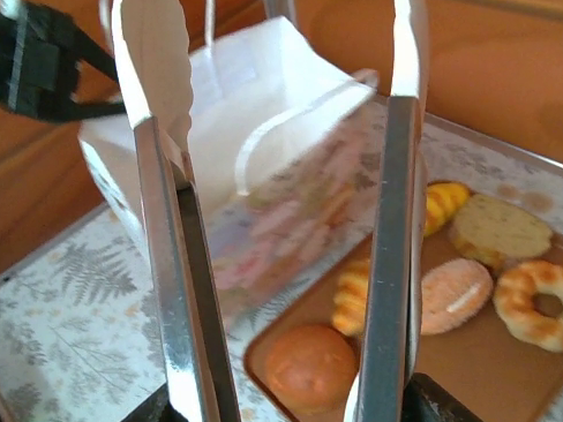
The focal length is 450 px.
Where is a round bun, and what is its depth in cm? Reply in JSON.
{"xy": [312, 367], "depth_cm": 44.7}
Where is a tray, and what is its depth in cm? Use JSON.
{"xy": [504, 378], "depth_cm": 45.4}
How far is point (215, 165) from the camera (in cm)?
45.5
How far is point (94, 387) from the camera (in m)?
0.530
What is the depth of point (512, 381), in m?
0.451
